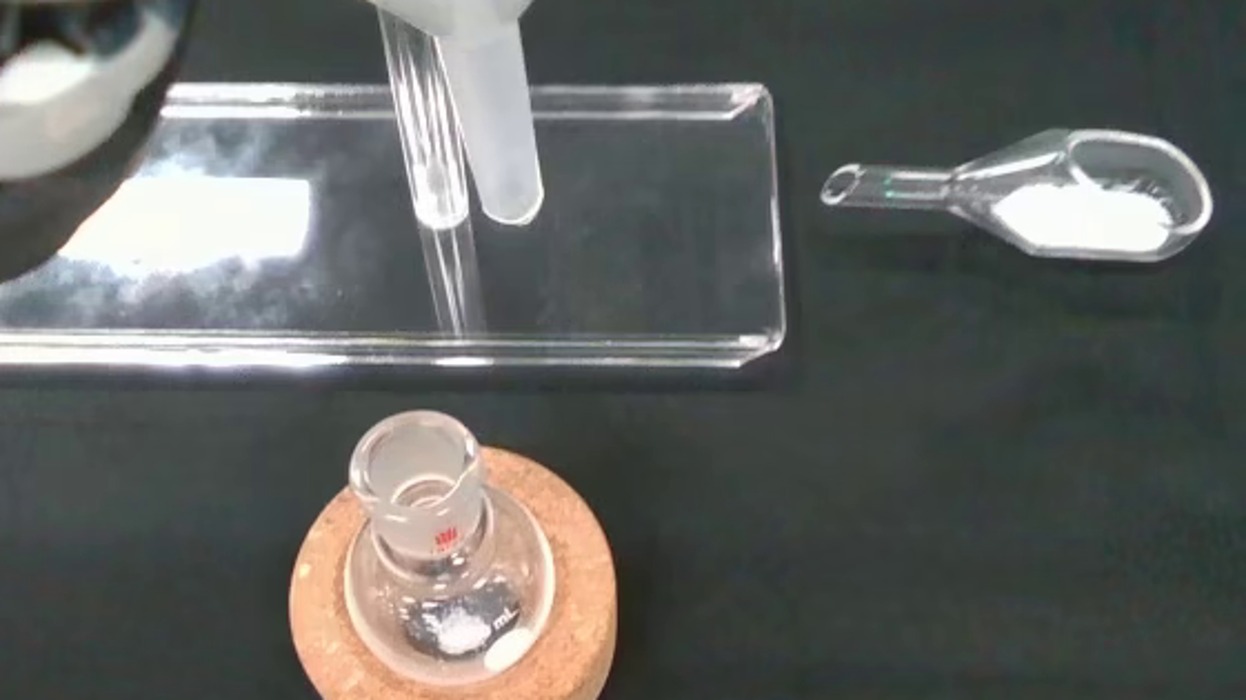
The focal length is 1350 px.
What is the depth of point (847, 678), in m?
0.339
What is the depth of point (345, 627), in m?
0.318
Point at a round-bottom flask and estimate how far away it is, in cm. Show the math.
Position in the image: (449, 578)
Edges: (353, 544), (552, 554)
Size in pixels = sqrt((552 - 353)^2 + (554 - 544)^2) = 199 px
Actual size: about 4.7 cm
Distance = focal length * actual size / size in pixels = 1350 * 4.7 / 199 = 31.9 cm
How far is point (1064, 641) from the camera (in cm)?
34.2
